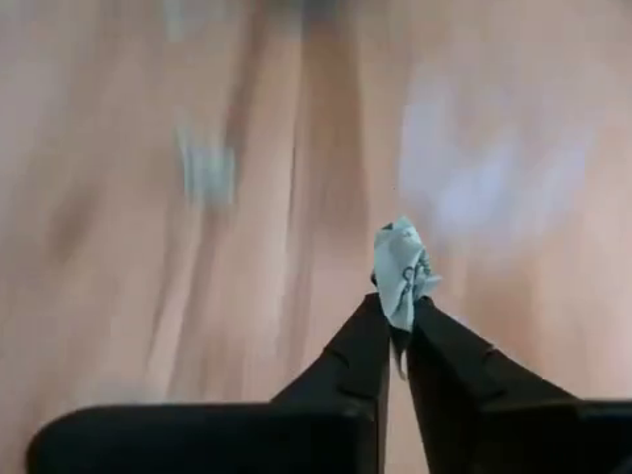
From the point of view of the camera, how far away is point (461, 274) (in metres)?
0.23

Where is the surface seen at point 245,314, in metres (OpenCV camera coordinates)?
(-0.034, 0.038, 0.215)

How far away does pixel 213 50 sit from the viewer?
14.28 inches

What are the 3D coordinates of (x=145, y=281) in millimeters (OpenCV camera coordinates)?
(-87, 23, 227)

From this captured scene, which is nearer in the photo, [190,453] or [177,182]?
[190,453]

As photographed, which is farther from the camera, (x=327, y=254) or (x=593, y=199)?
(x=593, y=199)

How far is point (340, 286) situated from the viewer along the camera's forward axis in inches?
8.88

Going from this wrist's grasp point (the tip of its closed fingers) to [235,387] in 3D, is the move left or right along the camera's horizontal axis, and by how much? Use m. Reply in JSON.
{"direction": "left", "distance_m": 0.058}

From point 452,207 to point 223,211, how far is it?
5.49 inches

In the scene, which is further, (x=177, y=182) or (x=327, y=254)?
(x=177, y=182)

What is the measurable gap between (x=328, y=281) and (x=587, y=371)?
13.7 centimetres

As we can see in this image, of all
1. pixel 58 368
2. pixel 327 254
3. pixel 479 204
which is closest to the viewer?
pixel 58 368

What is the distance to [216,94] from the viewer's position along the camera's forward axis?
32.6 centimetres

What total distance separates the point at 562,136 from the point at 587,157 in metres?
0.03

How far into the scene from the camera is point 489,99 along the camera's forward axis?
332 millimetres

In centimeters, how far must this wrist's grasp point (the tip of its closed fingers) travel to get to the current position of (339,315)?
11.0

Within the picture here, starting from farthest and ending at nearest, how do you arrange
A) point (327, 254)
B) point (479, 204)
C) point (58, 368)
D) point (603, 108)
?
1. point (603, 108)
2. point (479, 204)
3. point (327, 254)
4. point (58, 368)

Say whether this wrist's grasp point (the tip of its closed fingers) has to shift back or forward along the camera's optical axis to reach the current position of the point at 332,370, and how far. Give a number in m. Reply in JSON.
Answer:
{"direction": "back", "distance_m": 0.041}

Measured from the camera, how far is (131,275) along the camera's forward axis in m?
0.23

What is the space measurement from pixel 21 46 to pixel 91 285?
0.25 metres

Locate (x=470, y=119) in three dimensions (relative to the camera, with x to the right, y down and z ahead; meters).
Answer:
(0.119, -0.091, 0.316)

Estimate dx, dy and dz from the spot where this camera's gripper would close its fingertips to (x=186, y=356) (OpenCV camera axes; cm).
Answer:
(-8.1, 3.6, 9.5)

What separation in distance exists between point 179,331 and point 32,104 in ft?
0.70

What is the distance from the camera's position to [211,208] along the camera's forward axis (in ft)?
0.84

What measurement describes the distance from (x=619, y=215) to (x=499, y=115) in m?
0.12

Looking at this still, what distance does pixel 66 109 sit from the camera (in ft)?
1.02

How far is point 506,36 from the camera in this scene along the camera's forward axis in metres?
0.40
